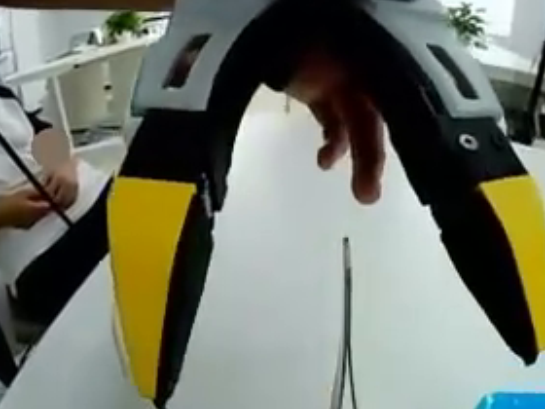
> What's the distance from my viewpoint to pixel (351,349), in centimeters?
22.9 centimeters
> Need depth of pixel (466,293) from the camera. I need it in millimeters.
268 millimeters
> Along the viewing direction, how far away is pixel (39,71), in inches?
96.3 inches
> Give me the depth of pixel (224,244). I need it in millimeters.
335 millimeters
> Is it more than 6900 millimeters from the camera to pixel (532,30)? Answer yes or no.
no
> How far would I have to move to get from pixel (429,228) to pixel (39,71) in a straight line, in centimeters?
292.8 centimeters
